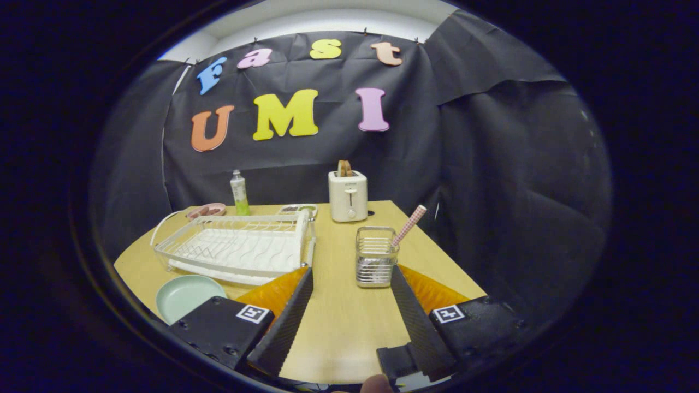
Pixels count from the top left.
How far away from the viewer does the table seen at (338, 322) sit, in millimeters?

Estimated at 193 millimeters.

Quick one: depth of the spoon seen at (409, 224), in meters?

0.258 meters.

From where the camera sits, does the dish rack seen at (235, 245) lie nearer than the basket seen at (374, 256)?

no

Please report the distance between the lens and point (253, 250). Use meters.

The camera is 0.369 meters from point (253, 250).

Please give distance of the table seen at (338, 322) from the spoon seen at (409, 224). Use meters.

approx 0.202 meters

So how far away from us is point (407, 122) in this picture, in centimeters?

About 88.6 centimeters from the camera.

